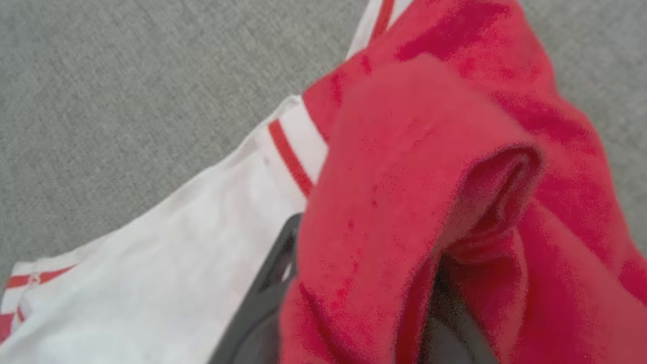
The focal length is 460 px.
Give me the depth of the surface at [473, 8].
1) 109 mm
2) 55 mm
1
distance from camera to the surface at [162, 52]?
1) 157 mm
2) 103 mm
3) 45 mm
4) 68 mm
1
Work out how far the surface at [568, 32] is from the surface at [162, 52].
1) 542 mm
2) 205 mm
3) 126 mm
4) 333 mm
3
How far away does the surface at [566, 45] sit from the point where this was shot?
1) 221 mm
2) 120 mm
2
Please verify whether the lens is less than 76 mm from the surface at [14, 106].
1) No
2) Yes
1
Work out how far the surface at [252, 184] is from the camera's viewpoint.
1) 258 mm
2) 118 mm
2
